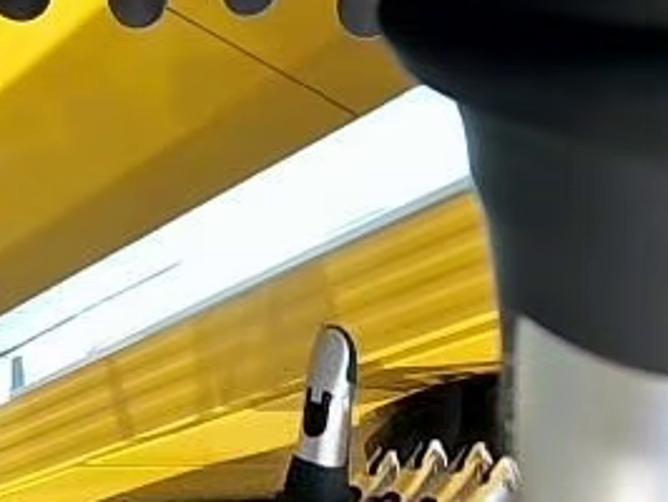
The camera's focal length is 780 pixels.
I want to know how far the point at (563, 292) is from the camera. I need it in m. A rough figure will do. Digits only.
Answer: 0.08
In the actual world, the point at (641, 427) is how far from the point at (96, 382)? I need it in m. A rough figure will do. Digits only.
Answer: 0.30
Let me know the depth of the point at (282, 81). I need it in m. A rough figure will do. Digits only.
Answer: 0.74
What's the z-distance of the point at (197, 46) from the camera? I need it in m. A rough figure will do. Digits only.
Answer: 0.66
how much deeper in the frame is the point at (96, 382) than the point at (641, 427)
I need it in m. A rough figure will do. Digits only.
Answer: 0.26
